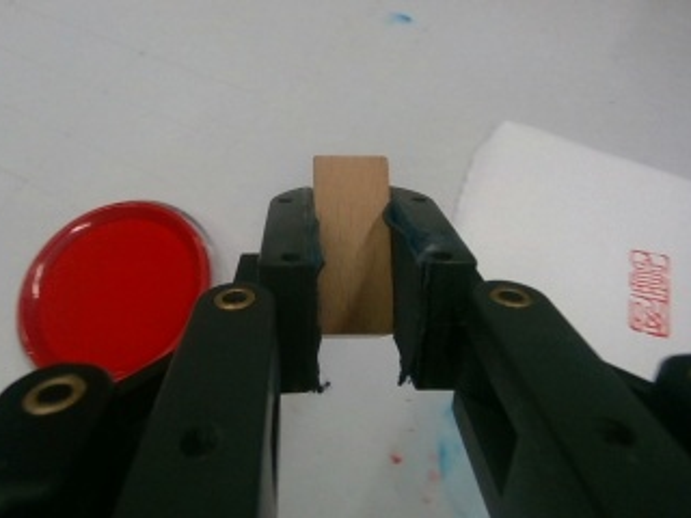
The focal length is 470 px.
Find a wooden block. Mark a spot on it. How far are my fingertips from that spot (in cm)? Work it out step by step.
Where the fingertips would meet: pixel (345, 239), depth ≈ 10.8 cm
Wooden block: pixel (350, 178), depth ≈ 10.5 cm
Ahead = object depth − fingertip depth = 10.5 − 10.8 = -0.3 cm
Right of the fingertips ≈ 0.1 cm
Down from the fingertips ≈ -1.4 cm
Distance = √(ahead² + right² + down²) = √((-0.3)² + 0.1² + (-1.4)²) = 1.4 cm
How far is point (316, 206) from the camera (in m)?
0.10
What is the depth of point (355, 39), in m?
0.24
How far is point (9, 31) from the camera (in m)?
0.27
